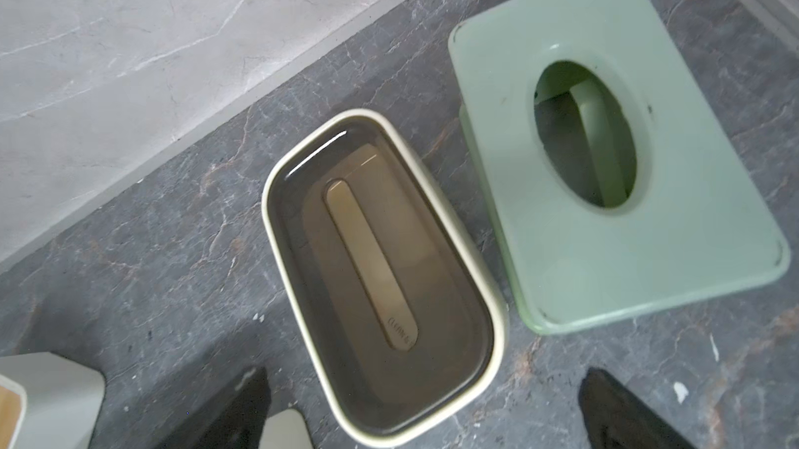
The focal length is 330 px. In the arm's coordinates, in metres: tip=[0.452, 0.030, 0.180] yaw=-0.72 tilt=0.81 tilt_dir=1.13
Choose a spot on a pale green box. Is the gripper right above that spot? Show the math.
Pale green box: pixel (692, 231)
Where the gripper would land: (479, 346)
Gap right in the picture ≈ 0.100 m
Gap up in the picture ≈ 0.049 m
Picture right, in the arm's axes = (cos(yaw), sin(yaw)) = (cos(-0.72), sin(-0.72)) = (0.752, -0.659)
Picture up, in the arm's axes = (-sin(yaw), cos(yaw)) = (0.659, 0.752)
Move = gap right * picture right + gap up * picture up = 0.100 * (0.752, -0.659) + 0.049 * (0.659, 0.752) = (0.107, -0.029) m
Goal = tip + move = (0.452, 0.030) + (0.107, -0.029) = (0.559, 0.001) m
Distance to move = sqrt(0.107^2 + (-0.029)^2) = 0.111 m
Lined up (within 0.02 m)? 0.111 >= 0.02, so no
